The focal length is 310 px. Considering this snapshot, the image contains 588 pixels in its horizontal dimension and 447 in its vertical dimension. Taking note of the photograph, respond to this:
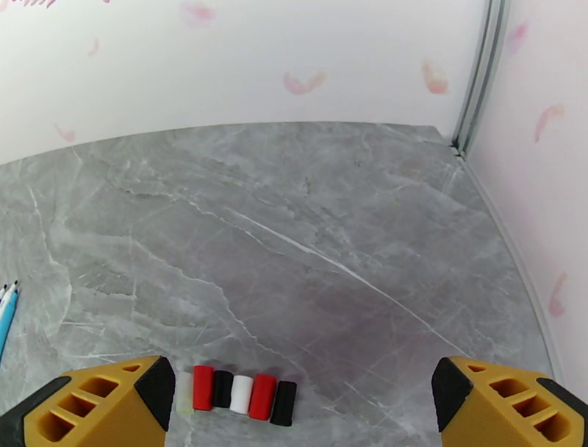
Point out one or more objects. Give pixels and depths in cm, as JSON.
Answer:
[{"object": "counter", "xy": [309, 220], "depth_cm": 35.6}]

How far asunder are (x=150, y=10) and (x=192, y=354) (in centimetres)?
46.9

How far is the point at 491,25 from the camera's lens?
33.8cm

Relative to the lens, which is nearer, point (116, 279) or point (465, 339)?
point (465, 339)

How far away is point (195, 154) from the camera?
1.452 ft

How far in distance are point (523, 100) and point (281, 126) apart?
400 mm

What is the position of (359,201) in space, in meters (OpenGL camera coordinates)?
(0.071, 0.029, -0.378)

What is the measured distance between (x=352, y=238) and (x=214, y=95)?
326 mm

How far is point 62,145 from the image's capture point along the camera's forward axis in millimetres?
485

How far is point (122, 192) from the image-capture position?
386 mm

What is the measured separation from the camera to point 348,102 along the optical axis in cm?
48.6

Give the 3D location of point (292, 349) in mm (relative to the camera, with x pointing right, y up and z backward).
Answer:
(-8, -107, -254)

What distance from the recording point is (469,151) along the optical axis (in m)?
0.501

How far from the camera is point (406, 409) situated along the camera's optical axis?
215 mm

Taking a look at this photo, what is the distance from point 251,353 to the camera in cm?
25.0

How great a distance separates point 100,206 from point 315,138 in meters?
0.341

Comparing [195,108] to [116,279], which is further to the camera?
[195,108]

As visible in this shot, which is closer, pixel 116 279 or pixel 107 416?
pixel 107 416
